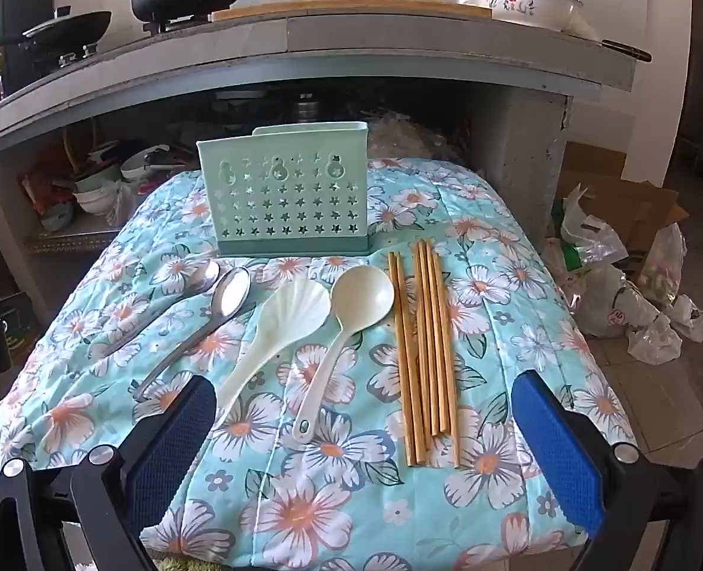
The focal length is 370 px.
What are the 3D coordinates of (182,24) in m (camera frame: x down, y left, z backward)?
(-0.583, 0.387, -0.604)

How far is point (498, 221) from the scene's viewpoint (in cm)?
44.9

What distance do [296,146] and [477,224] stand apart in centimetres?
23.7

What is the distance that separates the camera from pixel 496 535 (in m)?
0.172

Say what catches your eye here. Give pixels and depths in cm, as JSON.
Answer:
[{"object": "cream shell-shaped scoop", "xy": [285, 315], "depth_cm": 33.8}, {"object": "cream ladle", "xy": [359, 297], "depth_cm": 33.5}, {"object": "concrete counter", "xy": [365, 44], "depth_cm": 45.4}, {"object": "mint-green perforated utensil holder", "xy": [283, 196], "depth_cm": 37.7}, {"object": "floral cloth", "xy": [335, 508], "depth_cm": 19.4}]

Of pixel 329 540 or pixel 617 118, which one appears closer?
pixel 329 540

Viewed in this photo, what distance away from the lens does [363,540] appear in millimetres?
177

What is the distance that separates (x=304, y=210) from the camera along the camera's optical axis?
1.266ft

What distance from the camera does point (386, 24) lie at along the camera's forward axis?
1.424ft

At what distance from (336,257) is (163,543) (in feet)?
1.049

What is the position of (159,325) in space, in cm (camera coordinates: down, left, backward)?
(4.1, 19.2, -33.0)

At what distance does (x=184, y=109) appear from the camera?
0.936 meters

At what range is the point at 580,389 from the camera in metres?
0.246

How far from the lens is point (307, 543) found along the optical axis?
177mm

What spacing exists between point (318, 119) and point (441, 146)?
37.2cm

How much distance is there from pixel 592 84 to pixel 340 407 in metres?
0.681

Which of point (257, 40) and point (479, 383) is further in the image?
point (257, 40)

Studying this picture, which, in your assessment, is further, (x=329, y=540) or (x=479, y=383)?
(x=479, y=383)
